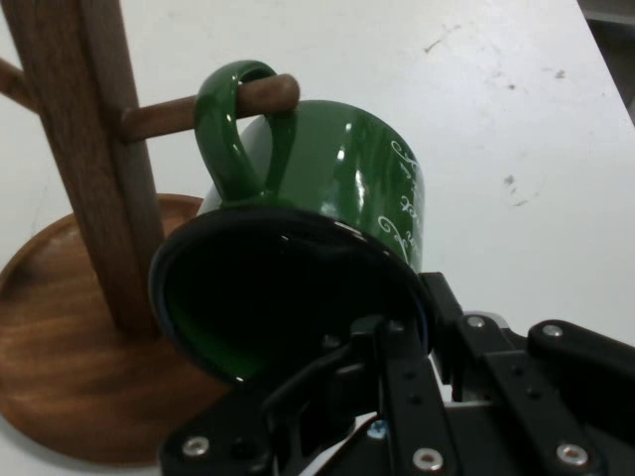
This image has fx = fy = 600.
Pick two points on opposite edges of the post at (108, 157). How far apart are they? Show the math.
Actual span ≈ 2.8 cm
Endpoints: (60, 173), (145, 146)
Span in the image = √((145 − 60)² + (173 − 146)²) = 89 px
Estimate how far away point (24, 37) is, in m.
0.15
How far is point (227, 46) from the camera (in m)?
0.45
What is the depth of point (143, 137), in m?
0.19
